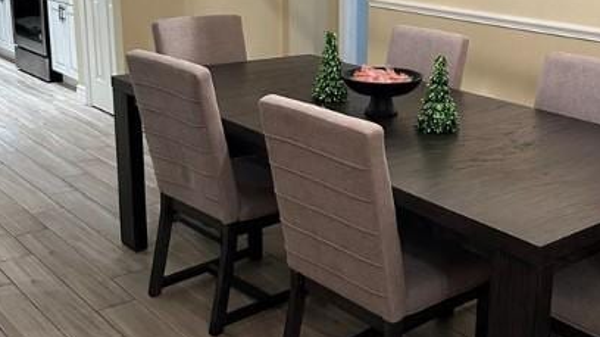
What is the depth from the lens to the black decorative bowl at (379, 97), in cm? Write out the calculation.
Edge pixels: (344, 81), (421, 81)
Real span parallel to the image plane ≈ 26.4 cm
Span in the image = 421 - 344 = 77 px
Focal length ≈ 770 px
Distance from the camera = focal length · real span / span in the image = 770 · 26.4 / 77 = 264.0 cm
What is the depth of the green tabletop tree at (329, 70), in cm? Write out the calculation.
Edge pixels: (329, 31), (329, 109)
Real span parallel to the image plane ≈ 28.7 cm
Span in the image = 109 - 31 = 78 px
Distance from the camera = focal length · real span / span in the image = 770 · 28.7 / 78 = 283.3 cm
